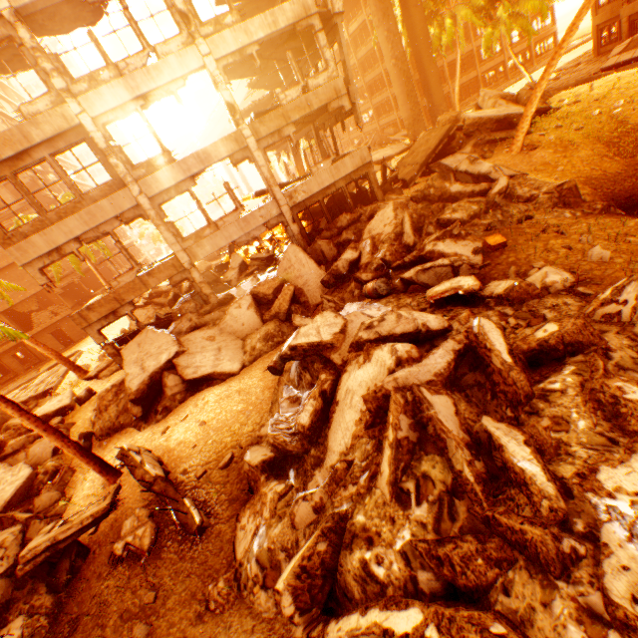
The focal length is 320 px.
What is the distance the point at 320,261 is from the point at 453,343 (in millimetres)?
9712

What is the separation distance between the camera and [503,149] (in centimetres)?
1546

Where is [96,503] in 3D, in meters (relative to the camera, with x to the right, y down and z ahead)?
(-6.70, 5.56, 9.59)

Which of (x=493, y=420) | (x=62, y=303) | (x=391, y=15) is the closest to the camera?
(x=493, y=420)

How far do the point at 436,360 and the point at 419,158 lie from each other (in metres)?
15.0

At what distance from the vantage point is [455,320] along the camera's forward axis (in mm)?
6352

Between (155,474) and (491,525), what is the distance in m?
7.50

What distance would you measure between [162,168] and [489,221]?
1216cm

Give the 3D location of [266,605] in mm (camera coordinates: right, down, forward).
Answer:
(-835, 4573, 5090)

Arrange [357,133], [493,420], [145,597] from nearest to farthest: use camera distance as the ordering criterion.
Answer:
[493,420] < [145,597] < [357,133]

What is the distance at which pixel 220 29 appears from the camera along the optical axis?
12.1m

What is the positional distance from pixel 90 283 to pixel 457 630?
48.5 meters

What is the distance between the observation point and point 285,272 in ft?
45.6

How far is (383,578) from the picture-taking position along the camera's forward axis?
12.1 feet

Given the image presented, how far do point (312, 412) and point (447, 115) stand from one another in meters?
20.2

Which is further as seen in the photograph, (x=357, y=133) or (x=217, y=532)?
(x=357, y=133)

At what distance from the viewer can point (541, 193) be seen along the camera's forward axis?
1114cm

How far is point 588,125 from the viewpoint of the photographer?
15.0 metres

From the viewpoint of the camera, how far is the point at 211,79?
1248cm

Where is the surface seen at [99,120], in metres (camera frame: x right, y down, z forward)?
(-7.93, -7.18, 11.52)

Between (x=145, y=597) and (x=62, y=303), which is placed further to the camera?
(x=62, y=303)

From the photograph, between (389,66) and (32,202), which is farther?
(389,66)

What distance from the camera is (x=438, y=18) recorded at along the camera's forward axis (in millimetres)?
26984
